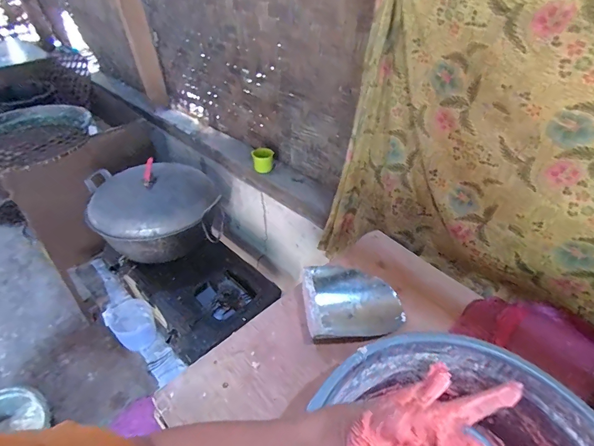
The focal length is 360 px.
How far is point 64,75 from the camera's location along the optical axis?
80.99 inches

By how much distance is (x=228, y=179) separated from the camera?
5.138 ft

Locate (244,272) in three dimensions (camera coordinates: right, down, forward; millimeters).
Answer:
(-231, 215, 1562)

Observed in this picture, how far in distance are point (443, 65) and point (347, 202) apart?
1.529ft

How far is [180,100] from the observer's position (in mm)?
1797

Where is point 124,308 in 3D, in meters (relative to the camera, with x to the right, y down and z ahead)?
(-0.633, 0.313, 1.309)

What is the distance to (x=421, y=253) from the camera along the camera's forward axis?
3.175 feet

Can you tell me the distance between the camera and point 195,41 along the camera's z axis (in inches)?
56.35

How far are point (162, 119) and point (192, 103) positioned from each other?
26.6cm

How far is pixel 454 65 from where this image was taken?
0.693 metres

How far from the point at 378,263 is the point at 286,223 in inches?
21.32

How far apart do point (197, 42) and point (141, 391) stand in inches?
59.58

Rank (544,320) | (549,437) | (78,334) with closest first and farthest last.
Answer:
1. (549,437)
2. (544,320)
3. (78,334)

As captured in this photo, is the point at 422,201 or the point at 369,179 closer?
the point at 422,201

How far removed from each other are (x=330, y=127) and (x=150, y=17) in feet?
3.299

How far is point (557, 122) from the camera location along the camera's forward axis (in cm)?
61.3

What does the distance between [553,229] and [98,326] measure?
1990 millimetres

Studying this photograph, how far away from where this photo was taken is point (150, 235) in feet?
4.023

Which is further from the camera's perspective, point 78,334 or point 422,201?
point 78,334

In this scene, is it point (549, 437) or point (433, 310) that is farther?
point (433, 310)

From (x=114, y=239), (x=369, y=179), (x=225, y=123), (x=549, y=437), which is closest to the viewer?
(x=549, y=437)

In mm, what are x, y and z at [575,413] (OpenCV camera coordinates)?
(372, 254, 477)

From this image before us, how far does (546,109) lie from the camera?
2.049 feet
